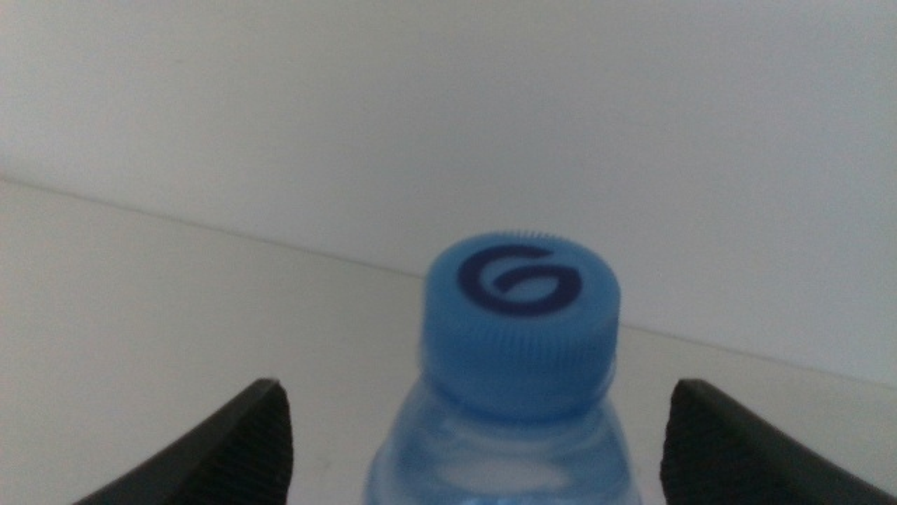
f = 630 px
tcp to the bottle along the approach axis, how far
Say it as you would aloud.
Thirteen centimetres
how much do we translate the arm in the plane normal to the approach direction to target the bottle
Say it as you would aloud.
Two centimetres to the right, ten centimetres down
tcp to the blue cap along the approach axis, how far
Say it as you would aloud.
Twenty-one centimetres
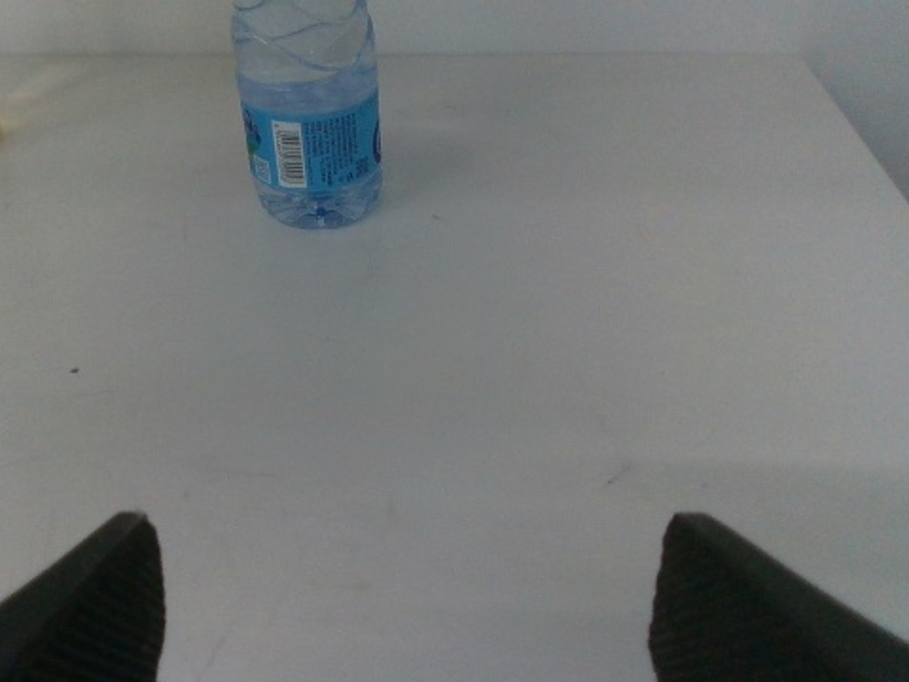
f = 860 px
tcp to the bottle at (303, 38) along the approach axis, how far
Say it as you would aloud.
Twenty-nine centimetres
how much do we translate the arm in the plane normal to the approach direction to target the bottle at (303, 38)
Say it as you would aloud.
Three centimetres to the left, six centimetres up
